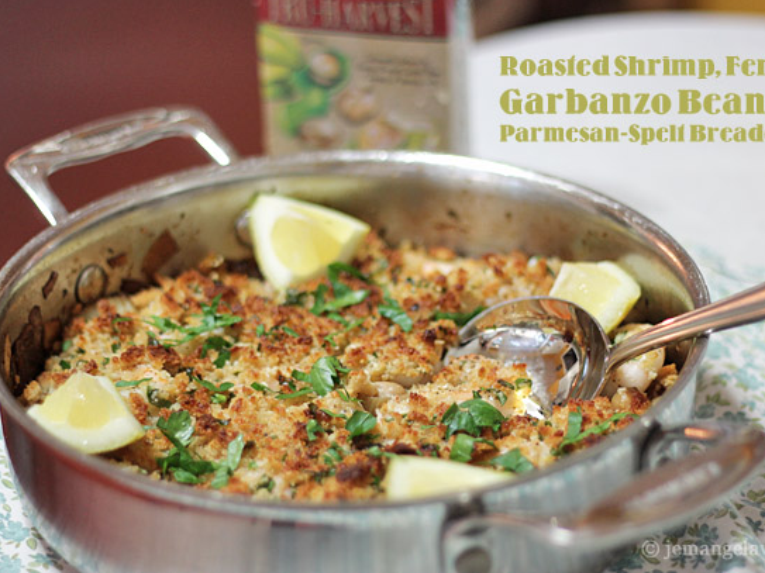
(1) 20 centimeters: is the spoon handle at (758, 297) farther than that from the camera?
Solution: Yes
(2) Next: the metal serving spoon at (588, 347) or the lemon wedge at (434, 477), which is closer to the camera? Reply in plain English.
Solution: Of the metal serving spoon at (588, 347) and the lemon wedge at (434, 477), the camera is closer to the lemon wedge.
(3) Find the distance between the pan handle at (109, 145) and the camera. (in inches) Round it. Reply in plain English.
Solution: From where the picture was taken, the pan handle at (109, 145) is about 28 inches away.
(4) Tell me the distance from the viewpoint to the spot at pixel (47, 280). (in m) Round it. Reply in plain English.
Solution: Measured from the camera, the spot at pixel (47, 280) is 0.68 meters away.
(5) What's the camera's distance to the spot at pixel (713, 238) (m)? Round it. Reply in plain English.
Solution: Relative to the camera, the spot at pixel (713, 238) sits at a depth of 0.83 meters.
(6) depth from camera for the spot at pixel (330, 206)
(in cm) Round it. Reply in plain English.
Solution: The spot at pixel (330, 206) is at a depth of 77 centimeters.
